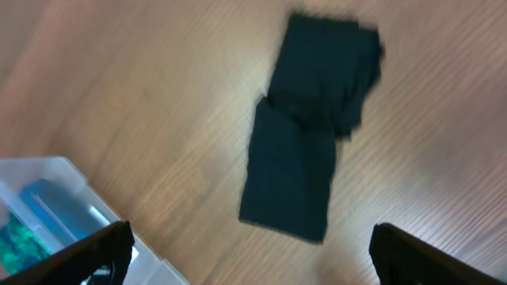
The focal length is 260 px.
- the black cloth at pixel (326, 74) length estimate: 30 cm.
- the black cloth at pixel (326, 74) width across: 13 cm.
